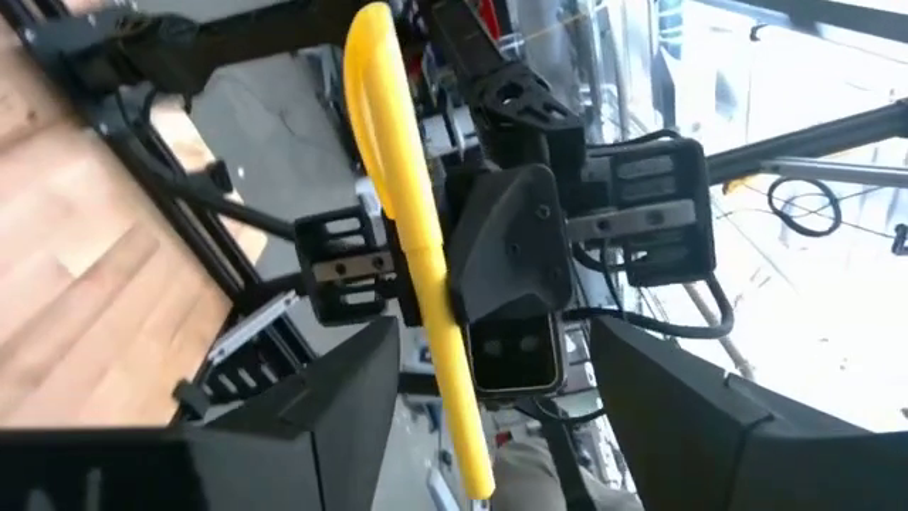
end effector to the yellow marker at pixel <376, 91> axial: 0.027 m
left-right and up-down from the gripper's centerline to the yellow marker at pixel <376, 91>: left: 0.031 m, then up: 0.056 m
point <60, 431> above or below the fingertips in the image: below
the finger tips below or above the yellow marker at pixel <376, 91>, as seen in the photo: below
